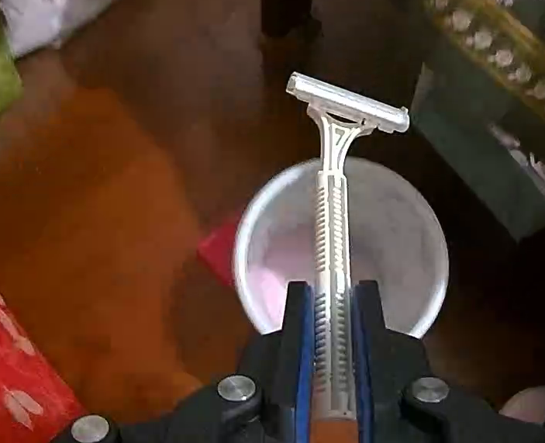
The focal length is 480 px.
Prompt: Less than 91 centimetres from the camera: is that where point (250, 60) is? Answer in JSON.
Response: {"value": true}

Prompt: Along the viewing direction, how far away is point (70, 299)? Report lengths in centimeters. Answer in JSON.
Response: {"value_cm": 56.1}

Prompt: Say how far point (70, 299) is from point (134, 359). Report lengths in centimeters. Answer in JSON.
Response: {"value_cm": 11.1}

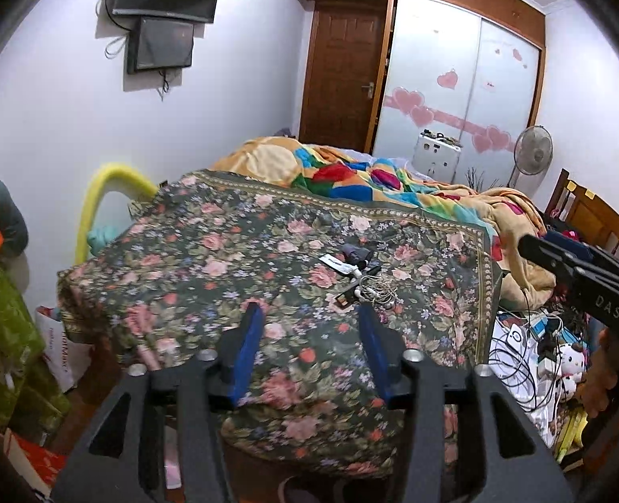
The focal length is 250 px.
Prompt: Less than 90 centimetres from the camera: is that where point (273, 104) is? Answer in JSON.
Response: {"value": false}

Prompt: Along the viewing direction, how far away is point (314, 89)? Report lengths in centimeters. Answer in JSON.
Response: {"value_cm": 235.8}

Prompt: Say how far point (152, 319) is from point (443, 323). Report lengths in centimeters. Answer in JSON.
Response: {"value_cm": 52.8}

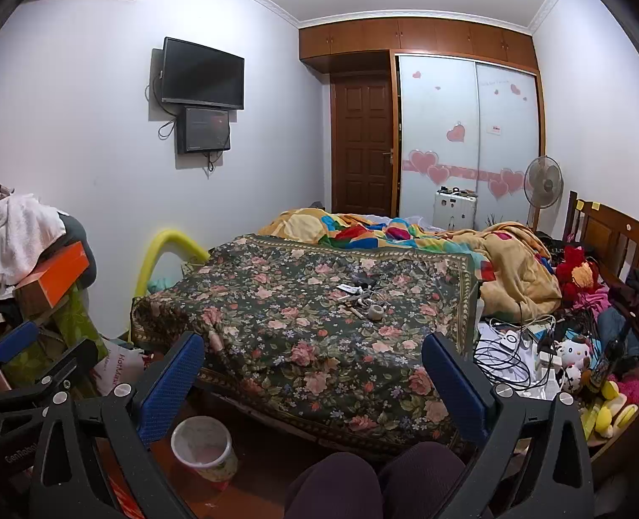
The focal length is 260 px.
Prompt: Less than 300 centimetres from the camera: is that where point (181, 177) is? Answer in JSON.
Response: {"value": true}

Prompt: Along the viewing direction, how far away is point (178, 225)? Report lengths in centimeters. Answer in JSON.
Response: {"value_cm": 136.4}

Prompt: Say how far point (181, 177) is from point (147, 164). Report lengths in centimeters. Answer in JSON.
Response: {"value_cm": 25.5}

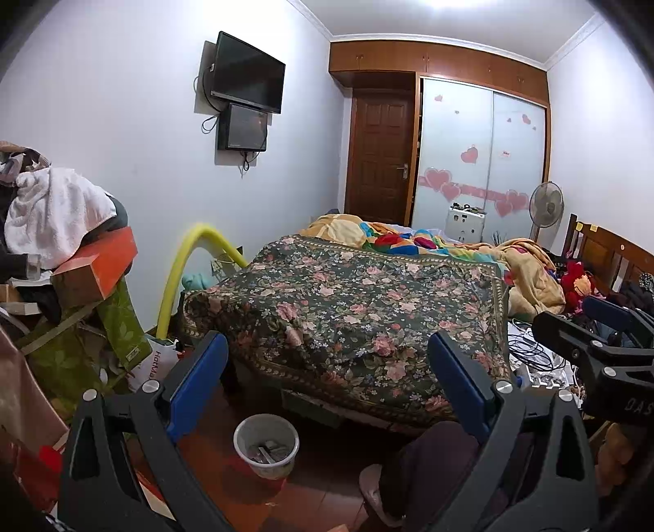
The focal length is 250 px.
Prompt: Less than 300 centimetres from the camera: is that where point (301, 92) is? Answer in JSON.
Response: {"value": true}

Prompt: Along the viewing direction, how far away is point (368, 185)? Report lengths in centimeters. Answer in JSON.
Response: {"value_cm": 310.1}

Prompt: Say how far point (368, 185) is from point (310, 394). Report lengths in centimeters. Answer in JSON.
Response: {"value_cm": 290.8}

